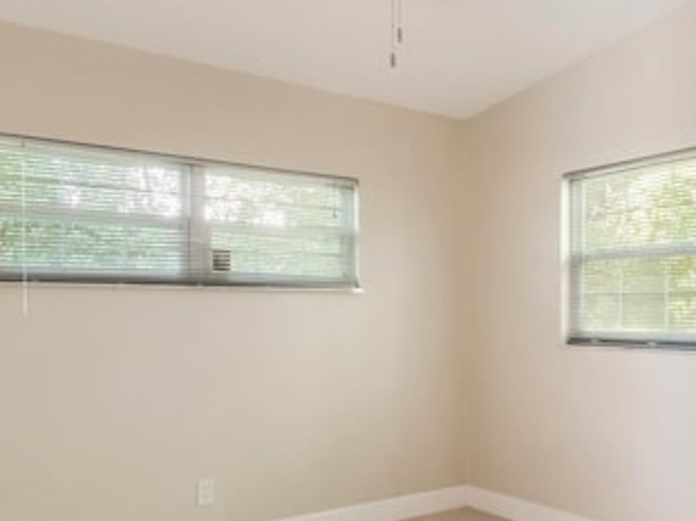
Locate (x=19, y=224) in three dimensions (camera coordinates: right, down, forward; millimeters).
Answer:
(-1476, -151, 3418)

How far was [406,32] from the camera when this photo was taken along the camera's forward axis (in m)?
3.70

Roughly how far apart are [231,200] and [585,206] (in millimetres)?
1993

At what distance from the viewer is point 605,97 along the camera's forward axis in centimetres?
388

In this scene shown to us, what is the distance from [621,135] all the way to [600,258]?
2.23 feet

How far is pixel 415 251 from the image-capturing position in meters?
4.61

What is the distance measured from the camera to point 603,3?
3.44 meters

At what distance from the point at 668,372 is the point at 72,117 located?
3148 mm

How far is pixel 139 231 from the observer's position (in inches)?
146

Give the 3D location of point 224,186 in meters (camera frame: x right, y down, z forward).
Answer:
(-0.65, -0.39, 3.97)

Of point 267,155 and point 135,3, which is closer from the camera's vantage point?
point 135,3

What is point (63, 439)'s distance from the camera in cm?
342

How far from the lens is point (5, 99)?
3.42 m

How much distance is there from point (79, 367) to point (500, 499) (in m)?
2.63

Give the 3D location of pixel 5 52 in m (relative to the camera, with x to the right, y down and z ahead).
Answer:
(-1.52, -0.92, 3.43)

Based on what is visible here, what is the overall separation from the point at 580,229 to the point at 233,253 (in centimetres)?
197

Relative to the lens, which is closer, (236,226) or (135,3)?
(135,3)

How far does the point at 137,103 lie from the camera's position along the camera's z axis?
3719mm

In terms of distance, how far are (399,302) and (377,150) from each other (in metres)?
0.95

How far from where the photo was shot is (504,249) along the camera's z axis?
4.50 metres
